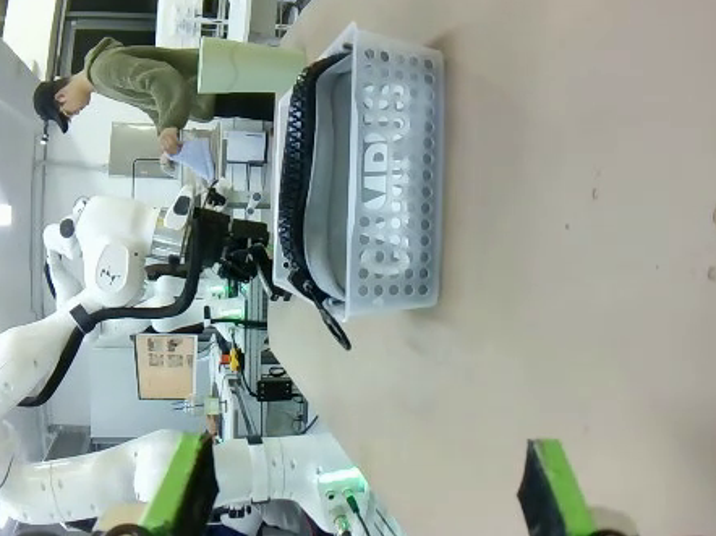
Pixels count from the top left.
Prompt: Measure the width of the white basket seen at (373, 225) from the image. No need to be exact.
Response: I'd put it at 10 cm.

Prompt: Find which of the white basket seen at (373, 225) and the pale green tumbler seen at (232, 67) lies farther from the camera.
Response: The pale green tumbler, it's more distant.

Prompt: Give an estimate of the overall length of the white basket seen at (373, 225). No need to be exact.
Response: That's around 20 cm.

